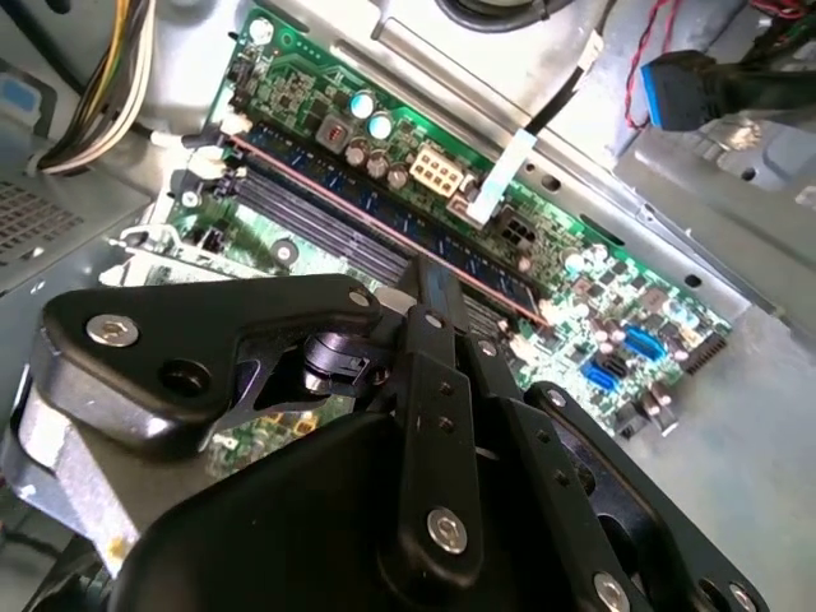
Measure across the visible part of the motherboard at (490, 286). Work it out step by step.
Actual size ≈ 23.7 cm
Opposite edges: (211, 115), (671, 397)
Size in pixels = sqrt((671 - 211)^2 + (397 - 115)^2) = 540 px
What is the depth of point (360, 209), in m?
0.181
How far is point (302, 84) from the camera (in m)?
0.188
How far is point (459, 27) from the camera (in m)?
0.189
